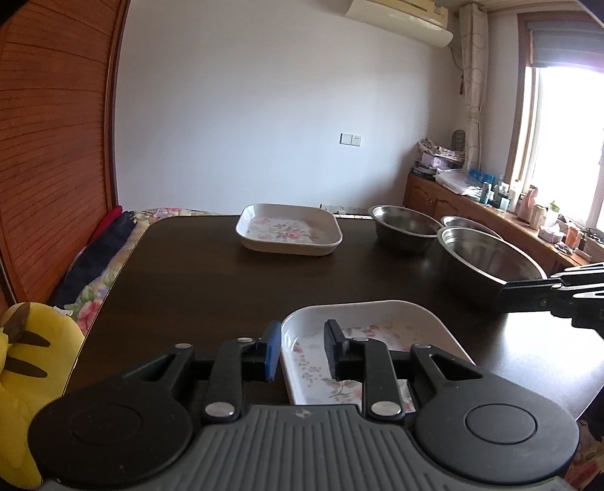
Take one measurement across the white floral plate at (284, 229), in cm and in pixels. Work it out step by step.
Real span ≈ 14.7 cm
Opposite edges: (236, 225), (341, 233)
Span in pixels = √((341 - 236)² + (233 - 225)²) = 105 px
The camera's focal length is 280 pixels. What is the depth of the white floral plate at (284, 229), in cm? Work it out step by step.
Distance from the camera = focal length × real span / span in pixels = 280 × 14.7 / 105 = 39.2 cm
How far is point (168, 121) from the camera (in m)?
1.635
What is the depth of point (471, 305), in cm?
30.2
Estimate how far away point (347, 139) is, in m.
1.941
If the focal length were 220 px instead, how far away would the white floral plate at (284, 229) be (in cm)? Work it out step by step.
Distance from the camera = focal length × real span / span in pixels = 220 × 14.7 / 105 = 30.8 cm
